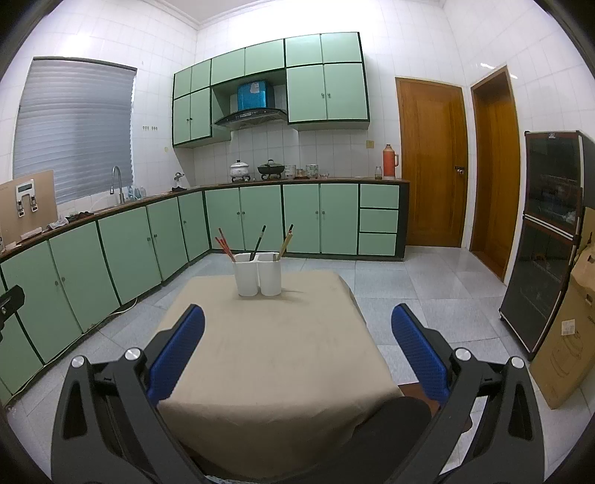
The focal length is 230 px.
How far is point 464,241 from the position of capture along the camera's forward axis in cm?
231.6

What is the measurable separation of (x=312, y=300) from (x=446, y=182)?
241.9cm

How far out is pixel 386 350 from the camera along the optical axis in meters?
1.054

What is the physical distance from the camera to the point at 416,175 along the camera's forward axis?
2.265 metres

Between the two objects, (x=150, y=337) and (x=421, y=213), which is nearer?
(x=150, y=337)

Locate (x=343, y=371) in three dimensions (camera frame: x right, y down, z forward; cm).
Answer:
(9.0, 25.8, 40.9)

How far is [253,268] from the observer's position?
2.246ft

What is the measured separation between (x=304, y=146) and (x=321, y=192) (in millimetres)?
780

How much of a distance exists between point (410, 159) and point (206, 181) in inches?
103.00

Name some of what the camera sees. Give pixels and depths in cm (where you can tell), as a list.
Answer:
- dark cabinet (543, 238)
- beige cloth (268, 346): 48.9 cm
- white two-part utensil holder (253, 274): 69.3 cm
- cardboard box (569, 328)

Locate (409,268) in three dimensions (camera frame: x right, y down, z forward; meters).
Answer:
(1.029, 0.228, 1.946)

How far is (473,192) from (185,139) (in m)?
3.483

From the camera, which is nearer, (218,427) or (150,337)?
(218,427)

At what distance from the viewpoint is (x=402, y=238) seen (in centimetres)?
202.2

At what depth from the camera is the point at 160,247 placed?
1762 millimetres

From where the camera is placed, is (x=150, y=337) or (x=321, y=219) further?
(x=321, y=219)

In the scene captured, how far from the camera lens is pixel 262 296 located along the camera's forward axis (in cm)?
70.2

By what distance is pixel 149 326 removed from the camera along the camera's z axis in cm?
124.5
